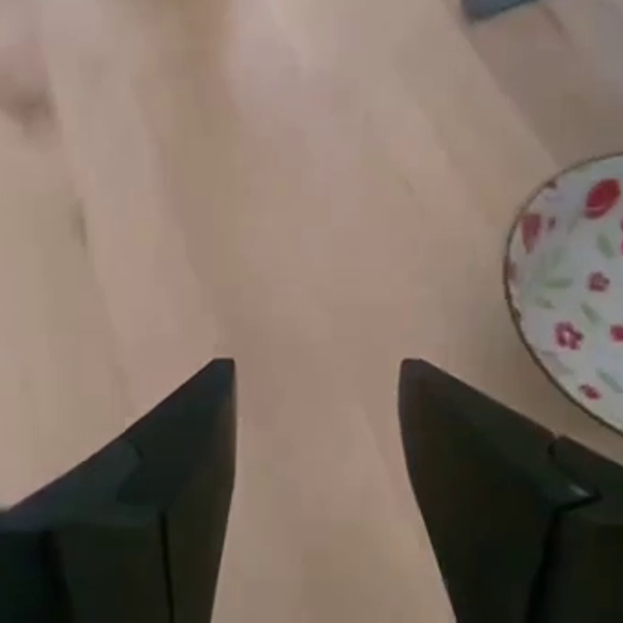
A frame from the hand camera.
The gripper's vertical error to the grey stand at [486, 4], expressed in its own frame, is 0.093 metres up.
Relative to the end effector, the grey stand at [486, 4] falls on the right.
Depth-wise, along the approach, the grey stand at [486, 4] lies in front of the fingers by 0.291 metres.
